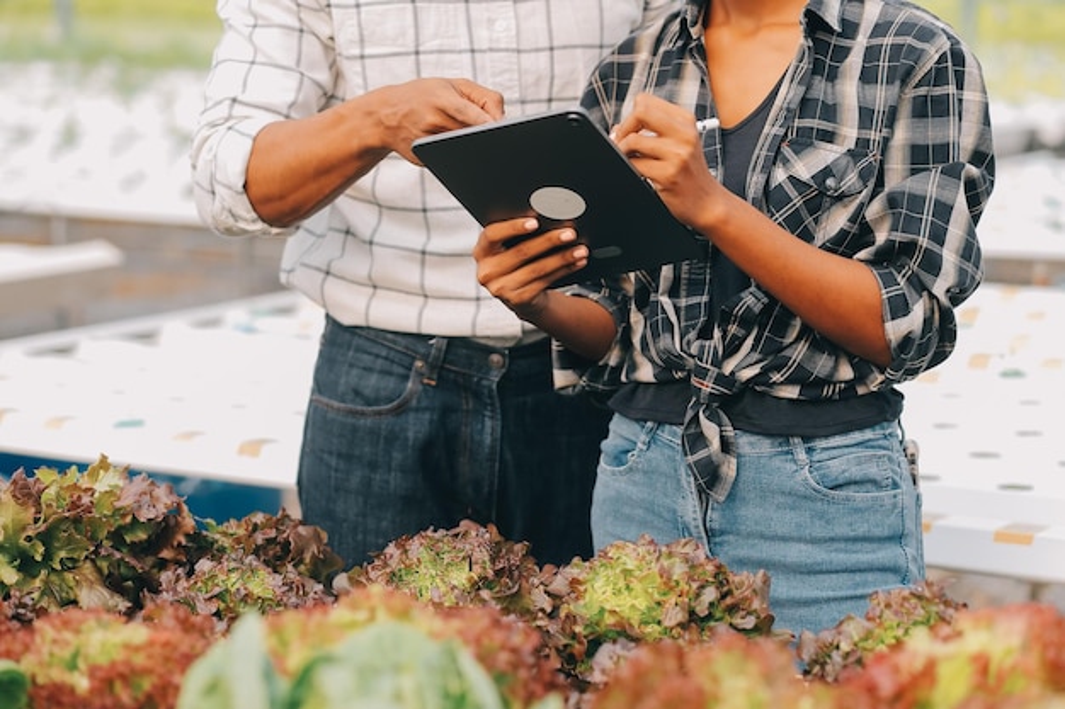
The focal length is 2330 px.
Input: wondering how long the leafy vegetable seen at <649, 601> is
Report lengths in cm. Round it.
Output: Best guess, 20 cm.
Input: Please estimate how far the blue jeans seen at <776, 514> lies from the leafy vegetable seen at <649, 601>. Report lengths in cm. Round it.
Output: 46 cm or so.
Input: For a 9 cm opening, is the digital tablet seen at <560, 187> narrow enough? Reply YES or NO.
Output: NO
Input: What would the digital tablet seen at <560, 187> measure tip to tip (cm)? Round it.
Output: Around 30 cm long.
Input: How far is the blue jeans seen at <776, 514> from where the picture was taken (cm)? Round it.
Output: Around 242 cm.
